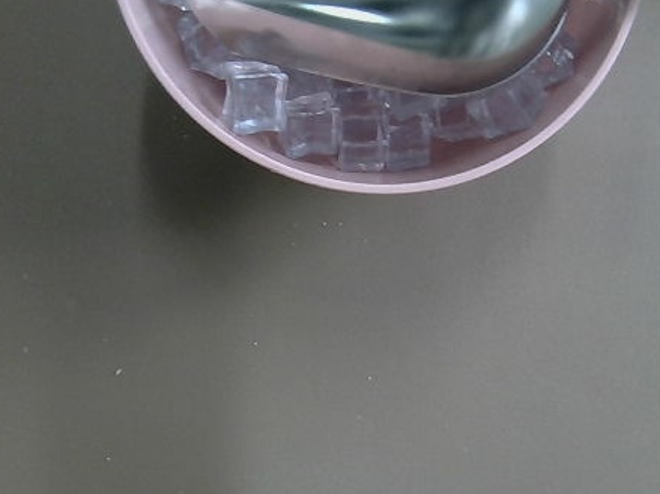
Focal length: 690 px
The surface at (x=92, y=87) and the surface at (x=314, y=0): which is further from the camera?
surface at (x=92, y=87)
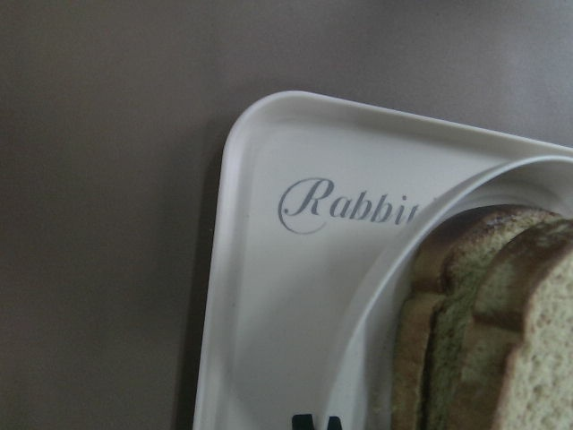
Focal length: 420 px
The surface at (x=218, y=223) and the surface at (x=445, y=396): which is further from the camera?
surface at (x=218, y=223)
